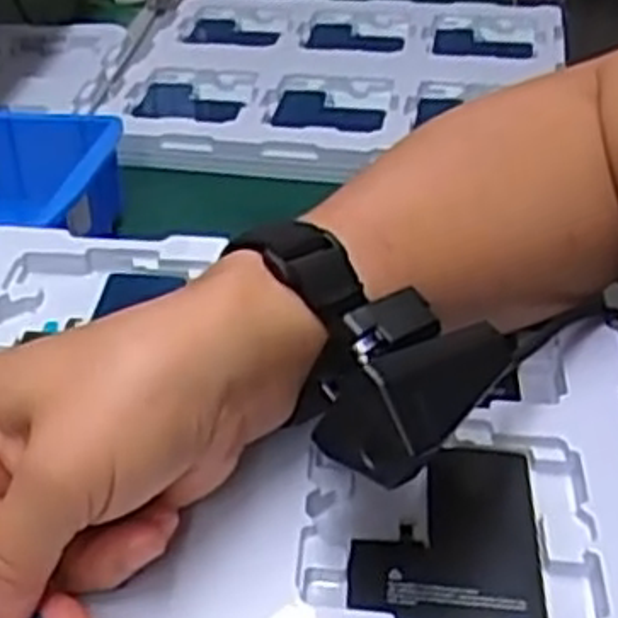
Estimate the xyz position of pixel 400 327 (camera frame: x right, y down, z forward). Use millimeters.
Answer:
(27, 5, 313)

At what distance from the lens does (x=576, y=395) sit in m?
0.389

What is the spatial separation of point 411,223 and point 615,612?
0.440 feet

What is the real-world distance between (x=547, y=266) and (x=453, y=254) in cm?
4.6

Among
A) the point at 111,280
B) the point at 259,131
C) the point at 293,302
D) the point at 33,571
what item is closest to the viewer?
the point at 33,571

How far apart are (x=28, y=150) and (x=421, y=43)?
1.098ft

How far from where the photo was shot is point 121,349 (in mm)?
284

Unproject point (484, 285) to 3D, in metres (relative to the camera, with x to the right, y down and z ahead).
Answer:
(0.060, -0.008, 0.368)

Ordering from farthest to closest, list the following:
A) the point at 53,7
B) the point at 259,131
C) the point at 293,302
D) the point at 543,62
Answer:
the point at 53,7 → the point at 543,62 → the point at 259,131 → the point at 293,302

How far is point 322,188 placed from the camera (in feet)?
2.248

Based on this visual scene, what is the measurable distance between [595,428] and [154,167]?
0.405 metres

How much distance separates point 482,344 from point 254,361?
0.243 feet

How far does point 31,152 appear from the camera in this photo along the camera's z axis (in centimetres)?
63.4

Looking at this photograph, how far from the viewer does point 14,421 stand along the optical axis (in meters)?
0.285

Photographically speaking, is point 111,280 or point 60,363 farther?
point 111,280

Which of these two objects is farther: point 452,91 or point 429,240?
point 452,91

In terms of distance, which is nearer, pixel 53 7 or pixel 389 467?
pixel 389 467

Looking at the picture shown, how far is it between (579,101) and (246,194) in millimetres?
325

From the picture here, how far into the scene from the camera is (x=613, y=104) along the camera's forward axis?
39.9cm

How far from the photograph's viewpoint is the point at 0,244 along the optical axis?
46.6 centimetres

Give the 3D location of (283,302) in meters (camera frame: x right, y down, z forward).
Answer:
(-0.008, -0.002, 0.315)

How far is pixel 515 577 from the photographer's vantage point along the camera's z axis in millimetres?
328

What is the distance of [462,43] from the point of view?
84.9 cm
